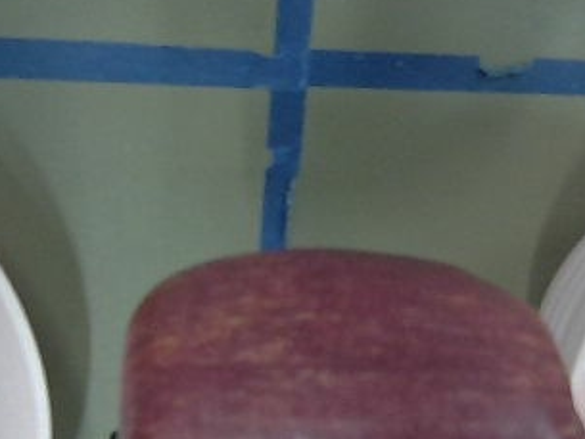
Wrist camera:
The distance from the camera to the spot at (x=261, y=163) is 244 millimeters.
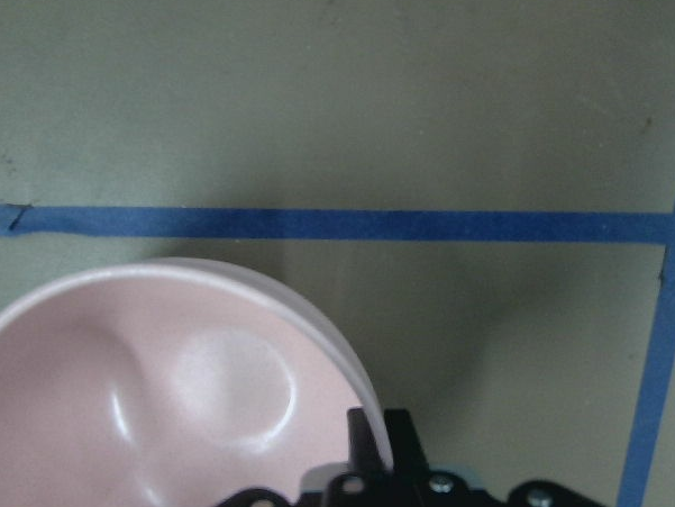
The distance from the camera to the spot at (x=593, y=206) is 163 millimeters.
